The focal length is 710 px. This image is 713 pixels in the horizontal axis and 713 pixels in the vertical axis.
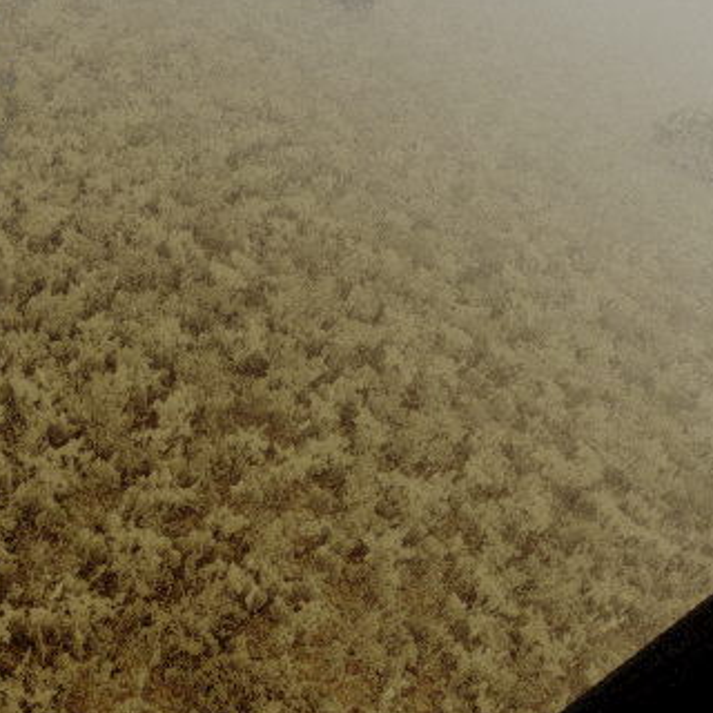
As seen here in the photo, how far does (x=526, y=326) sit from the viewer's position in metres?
12.6

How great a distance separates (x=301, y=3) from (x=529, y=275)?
1537 cm

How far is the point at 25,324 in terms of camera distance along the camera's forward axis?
8.41m

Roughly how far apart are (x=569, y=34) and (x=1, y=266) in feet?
107

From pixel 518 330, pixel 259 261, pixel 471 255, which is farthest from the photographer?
pixel 471 255

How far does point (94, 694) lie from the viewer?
20.0 feet

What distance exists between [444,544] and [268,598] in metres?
2.27

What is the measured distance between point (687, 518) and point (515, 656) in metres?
3.87

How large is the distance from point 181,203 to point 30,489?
6.27m

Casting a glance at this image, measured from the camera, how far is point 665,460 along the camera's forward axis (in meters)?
11.2

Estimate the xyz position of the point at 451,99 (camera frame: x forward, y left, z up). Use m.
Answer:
(20.55, -2.69, 7.52)

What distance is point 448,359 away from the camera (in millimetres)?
10773

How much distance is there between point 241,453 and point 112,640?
2.56 m

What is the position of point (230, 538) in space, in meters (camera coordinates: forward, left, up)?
(7.67, 1.36, -1.83)

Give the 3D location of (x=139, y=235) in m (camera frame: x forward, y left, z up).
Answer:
(9.92, 3.18, 1.77)

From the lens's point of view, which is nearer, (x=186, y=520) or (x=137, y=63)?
(x=186, y=520)

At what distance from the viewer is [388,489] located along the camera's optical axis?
854 centimetres

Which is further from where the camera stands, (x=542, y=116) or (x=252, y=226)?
(x=542, y=116)

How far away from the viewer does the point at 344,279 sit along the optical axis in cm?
1169

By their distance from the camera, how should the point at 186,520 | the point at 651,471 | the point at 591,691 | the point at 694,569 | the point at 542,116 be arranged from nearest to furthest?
1. the point at 591,691
2. the point at 186,520
3. the point at 694,569
4. the point at 651,471
5. the point at 542,116

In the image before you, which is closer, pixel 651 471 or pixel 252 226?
pixel 651 471

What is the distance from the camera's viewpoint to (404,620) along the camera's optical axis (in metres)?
7.68

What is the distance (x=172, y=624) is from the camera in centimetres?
619
